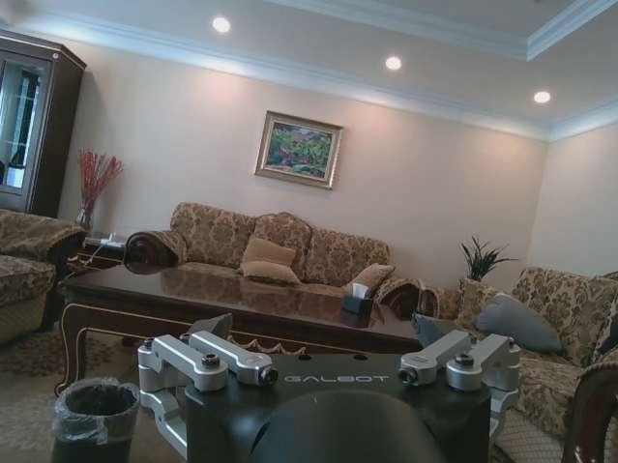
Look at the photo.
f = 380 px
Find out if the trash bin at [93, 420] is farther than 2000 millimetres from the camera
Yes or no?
no
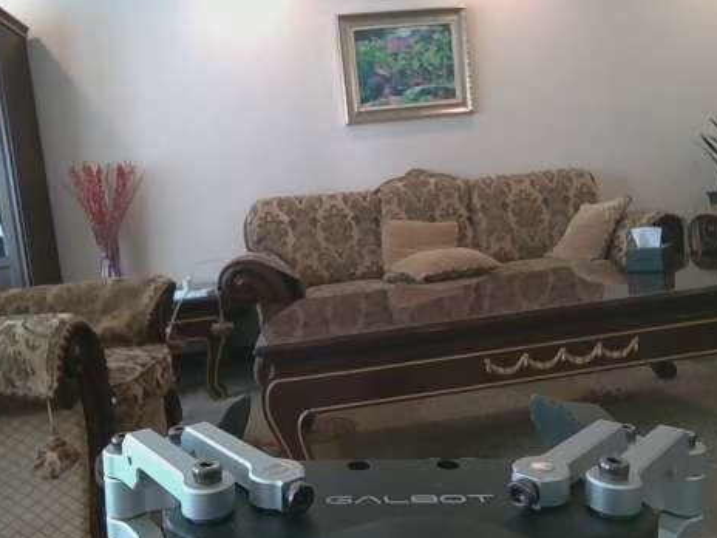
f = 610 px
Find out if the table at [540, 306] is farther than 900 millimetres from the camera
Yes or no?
yes
